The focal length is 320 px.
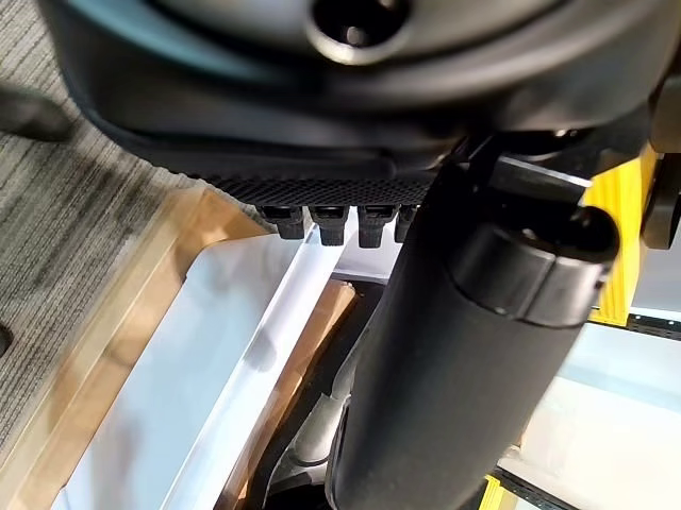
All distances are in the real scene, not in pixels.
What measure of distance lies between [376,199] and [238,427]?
23.1 cm

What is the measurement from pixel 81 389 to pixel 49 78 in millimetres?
448

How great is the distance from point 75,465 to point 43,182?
39.6cm

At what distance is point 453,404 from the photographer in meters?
0.077

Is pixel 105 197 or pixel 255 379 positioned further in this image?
pixel 105 197

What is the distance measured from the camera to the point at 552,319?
6.5cm

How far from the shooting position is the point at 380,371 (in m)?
0.087

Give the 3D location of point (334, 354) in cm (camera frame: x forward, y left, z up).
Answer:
(37.0, 2.3, -9.9)

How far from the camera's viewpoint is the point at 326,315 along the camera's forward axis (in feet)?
1.301

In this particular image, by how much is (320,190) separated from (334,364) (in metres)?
0.304

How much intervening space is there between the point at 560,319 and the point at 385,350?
0.040 metres

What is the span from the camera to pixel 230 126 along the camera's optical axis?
0.053 meters

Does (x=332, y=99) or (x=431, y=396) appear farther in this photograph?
(x=431, y=396)

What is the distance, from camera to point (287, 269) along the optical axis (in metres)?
0.282

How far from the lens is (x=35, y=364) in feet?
1.605

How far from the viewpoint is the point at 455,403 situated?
76 mm

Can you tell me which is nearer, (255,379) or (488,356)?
(488,356)

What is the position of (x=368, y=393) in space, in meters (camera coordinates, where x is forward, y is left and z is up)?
(0.092, -0.004, -0.036)

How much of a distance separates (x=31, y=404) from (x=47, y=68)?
19.58 inches

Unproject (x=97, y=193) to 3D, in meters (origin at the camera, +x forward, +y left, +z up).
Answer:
(0.510, 0.403, 0.116)

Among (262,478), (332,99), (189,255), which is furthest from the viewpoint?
(189,255)

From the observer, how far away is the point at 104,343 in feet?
1.606

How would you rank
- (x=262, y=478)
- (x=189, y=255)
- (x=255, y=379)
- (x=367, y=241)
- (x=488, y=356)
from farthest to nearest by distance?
(x=189, y=255) → (x=262, y=478) → (x=255, y=379) → (x=367, y=241) → (x=488, y=356)
